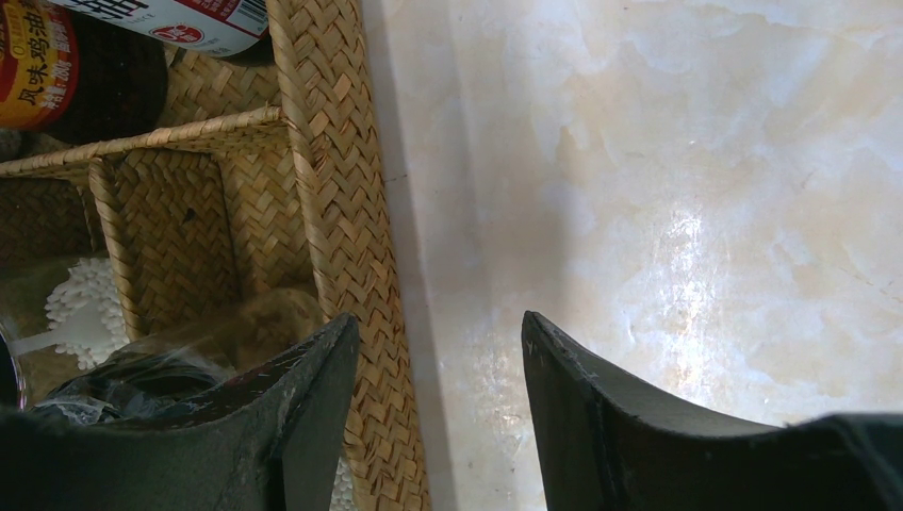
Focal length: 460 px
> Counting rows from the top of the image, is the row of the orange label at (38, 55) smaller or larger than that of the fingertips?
Smaller
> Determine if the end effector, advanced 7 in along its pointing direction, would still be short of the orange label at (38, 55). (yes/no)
No
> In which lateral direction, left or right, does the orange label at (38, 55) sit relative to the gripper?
left
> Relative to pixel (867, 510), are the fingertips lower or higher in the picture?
Higher
